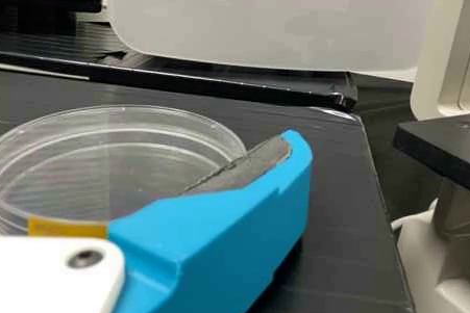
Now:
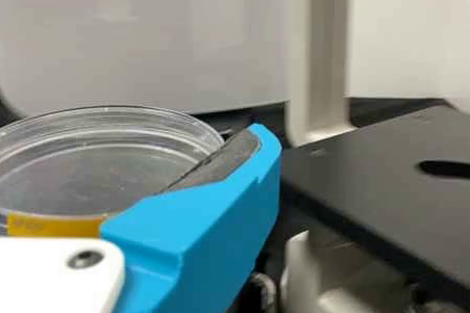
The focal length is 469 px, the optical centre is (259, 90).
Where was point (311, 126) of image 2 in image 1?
[440, 101]
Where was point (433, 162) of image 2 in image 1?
out of view
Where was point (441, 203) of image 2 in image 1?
out of view
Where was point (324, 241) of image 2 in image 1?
[455, 227]
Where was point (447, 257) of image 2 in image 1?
out of view
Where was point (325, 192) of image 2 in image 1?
out of view
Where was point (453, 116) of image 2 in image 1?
out of view
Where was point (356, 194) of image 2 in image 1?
out of view
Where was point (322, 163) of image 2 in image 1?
out of view
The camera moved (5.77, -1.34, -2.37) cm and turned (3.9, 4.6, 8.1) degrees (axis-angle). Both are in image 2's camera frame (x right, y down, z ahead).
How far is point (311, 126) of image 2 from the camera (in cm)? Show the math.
In image 1: (440, 101)
Lens distortion: small
With the camera's turn undone = (440, 101) rotated by (-3.9, -4.6, -8.1) degrees = (400, 110)
Shift in x = 400 - 311 = 89 px
Pixels from centre = 400 - 259 = 141 px
Depth = (focal length * move right - pixels from centre * move ahead) / shift = (469 * 5.77 - 141 * (-2.37)) / 89 = (2706.13 - (-334.17)) / 89 = 3040.3 / 89 = 34.2 cm
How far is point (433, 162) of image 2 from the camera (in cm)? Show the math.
In image 1: out of view, so can't triangulate
Depth by eye: about 26.6 cm
